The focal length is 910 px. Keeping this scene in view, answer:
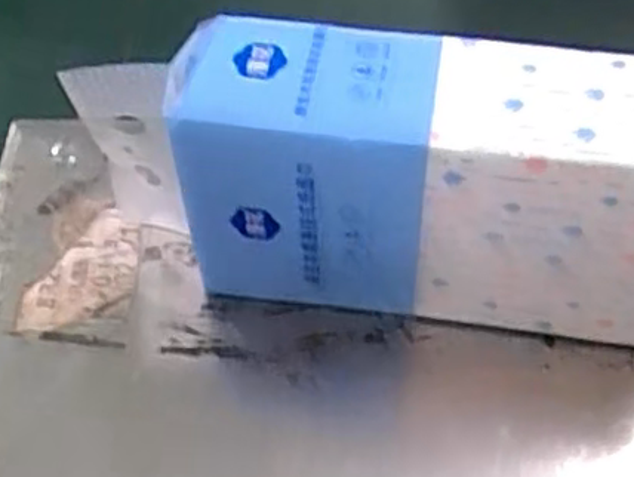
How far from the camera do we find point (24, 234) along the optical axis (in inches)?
25.18

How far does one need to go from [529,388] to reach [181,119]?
0.269 metres

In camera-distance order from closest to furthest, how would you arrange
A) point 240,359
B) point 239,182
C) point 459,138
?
point 459,138, point 239,182, point 240,359

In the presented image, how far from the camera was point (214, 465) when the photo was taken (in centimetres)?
53.8

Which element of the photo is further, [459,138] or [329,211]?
[329,211]

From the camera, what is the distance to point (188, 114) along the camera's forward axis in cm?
48.6

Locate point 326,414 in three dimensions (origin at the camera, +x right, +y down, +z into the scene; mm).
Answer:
(6, 108, 561)

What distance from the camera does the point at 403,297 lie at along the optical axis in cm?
58.2

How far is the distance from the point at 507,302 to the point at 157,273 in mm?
266

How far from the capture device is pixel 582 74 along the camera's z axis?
502 millimetres

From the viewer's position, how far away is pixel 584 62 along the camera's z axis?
1.667 ft

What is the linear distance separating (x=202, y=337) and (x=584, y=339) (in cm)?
24.4

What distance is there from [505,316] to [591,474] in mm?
112

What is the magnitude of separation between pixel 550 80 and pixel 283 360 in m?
0.237

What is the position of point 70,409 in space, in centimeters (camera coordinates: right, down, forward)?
(-14.9, 10.4, 56.1)

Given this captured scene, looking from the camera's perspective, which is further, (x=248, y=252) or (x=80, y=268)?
(x=80, y=268)

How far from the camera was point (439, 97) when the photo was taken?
484 mm

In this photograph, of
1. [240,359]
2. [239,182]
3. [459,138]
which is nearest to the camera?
[459,138]

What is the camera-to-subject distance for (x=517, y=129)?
0.478 meters

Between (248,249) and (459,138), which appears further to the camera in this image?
(248,249)

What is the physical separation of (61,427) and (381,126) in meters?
0.264

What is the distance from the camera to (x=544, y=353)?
58.1 cm

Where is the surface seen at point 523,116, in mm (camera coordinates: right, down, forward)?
(110, -65, 482)
